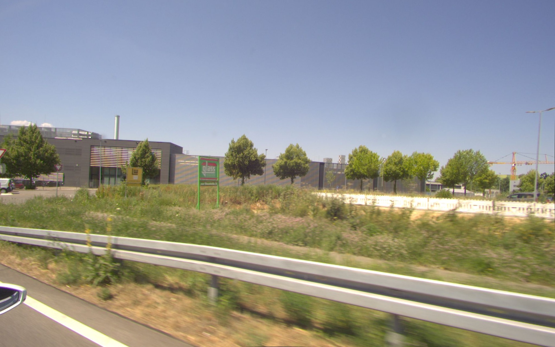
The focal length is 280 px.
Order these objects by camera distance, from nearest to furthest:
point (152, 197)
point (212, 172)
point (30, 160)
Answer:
point (212, 172)
point (152, 197)
point (30, 160)

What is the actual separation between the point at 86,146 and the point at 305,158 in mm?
53119

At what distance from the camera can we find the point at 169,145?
69606 millimetres

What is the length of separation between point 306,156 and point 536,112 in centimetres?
3445

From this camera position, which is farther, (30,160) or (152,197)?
(30,160)

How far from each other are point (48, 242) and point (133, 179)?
62.5ft

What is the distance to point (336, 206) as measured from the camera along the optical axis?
12.7 meters

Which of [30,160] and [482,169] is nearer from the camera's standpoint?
[30,160]

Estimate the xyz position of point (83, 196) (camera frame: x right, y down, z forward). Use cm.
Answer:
(-1569, 136, 2291)

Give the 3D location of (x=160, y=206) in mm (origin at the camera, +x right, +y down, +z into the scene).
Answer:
(-7498, 1681, 18168)

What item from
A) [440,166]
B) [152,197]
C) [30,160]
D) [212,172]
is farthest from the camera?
[440,166]

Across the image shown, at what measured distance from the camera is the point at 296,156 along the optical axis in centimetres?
5675

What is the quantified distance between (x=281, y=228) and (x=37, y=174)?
52207mm

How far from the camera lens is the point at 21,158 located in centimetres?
4235

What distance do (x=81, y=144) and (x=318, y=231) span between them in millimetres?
80057

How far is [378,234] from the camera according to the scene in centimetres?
1085

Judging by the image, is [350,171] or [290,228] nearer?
[290,228]

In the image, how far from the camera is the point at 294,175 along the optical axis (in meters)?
58.0

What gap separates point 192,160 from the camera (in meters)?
70.5

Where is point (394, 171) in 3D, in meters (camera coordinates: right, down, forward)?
(26.00, -1.50, 63.25)

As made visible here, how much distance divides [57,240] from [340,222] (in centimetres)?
980

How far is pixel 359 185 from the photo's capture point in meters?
63.7

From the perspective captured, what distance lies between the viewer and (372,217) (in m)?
11.8
